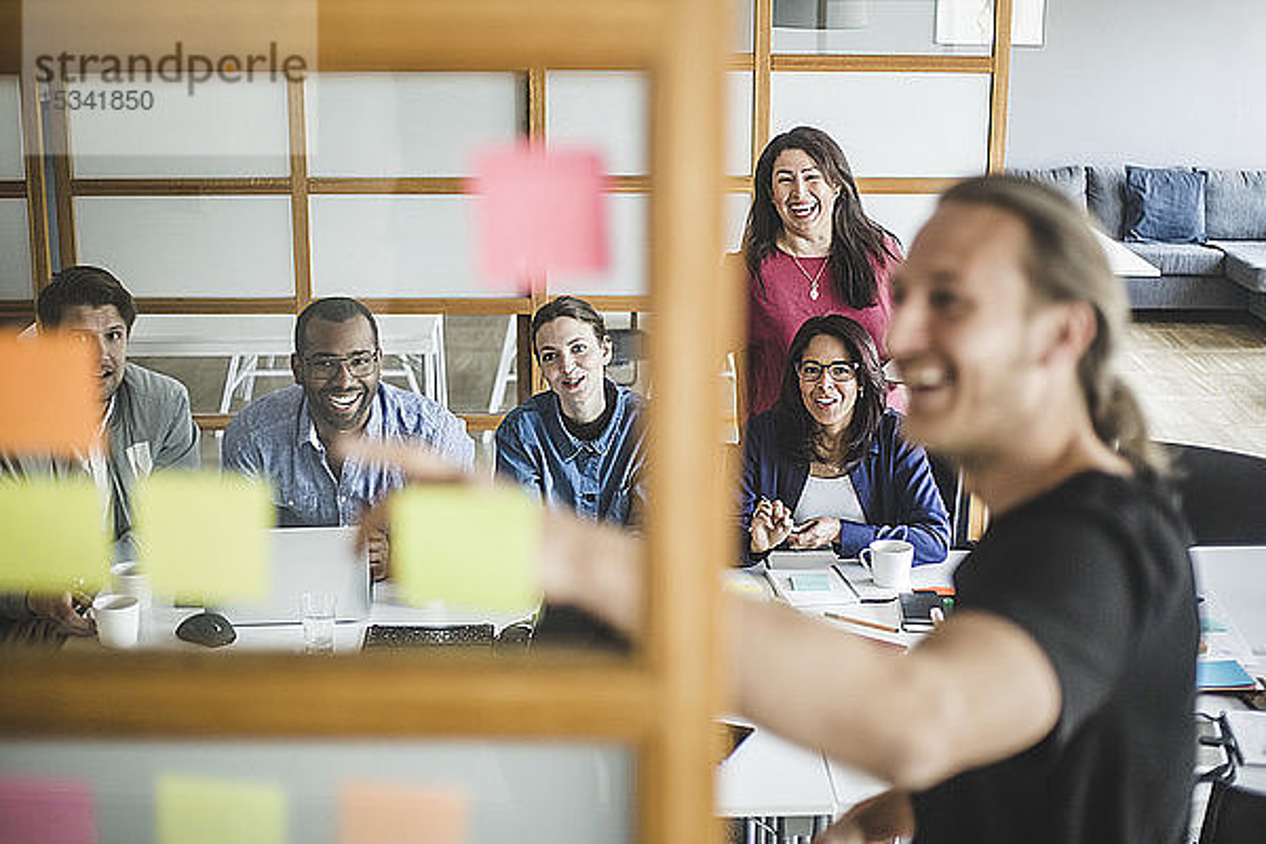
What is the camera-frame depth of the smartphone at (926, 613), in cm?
240.2
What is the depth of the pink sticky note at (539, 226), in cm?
63.1
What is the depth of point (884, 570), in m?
2.50
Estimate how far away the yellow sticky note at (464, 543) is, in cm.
63.5
